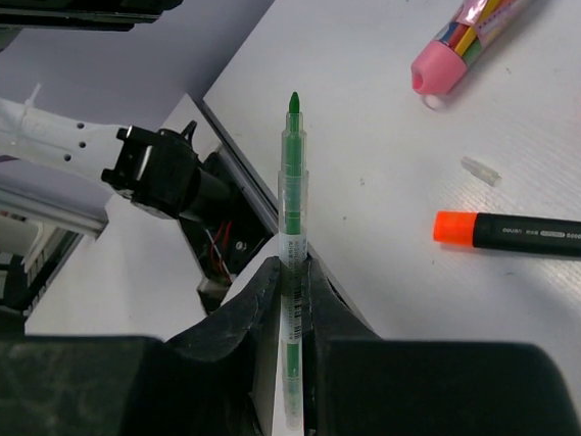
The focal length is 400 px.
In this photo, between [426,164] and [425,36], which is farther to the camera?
[425,36]

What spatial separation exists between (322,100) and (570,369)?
1.187ft

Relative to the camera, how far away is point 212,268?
507 mm

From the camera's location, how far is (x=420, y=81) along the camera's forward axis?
1.173 feet

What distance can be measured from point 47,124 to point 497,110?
0.421 metres

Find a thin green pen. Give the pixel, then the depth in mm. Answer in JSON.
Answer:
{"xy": [293, 194], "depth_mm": 131}

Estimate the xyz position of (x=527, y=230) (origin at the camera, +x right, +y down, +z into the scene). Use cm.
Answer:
(16.4, 0.8, 26.8)

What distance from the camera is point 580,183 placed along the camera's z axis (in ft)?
0.877

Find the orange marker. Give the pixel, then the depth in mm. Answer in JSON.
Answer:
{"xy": [514, 233], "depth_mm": 273}

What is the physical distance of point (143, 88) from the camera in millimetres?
682

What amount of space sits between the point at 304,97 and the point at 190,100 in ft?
0.901

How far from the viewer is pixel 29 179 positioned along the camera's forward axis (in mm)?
688

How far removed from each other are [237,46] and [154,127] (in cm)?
20.6

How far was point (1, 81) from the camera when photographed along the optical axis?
59.1 cm

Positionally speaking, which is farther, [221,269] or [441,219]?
[221,269]

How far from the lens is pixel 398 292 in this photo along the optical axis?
0.333 meters

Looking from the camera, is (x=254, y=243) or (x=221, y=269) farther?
(x=221, y=269)

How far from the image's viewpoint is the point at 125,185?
0.405 m

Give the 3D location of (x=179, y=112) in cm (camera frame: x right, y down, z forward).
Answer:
(-19.3, -18.3, 70.4)

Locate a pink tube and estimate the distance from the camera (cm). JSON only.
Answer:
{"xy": [473, 31], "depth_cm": 32.7}
